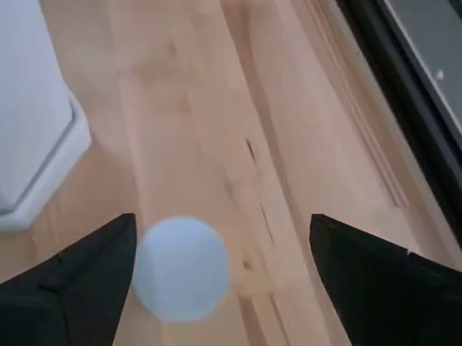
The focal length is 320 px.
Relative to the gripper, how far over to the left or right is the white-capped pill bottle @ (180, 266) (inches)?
For the white-capped pill bottle @ (180, 266): 0.7 inches to the left.

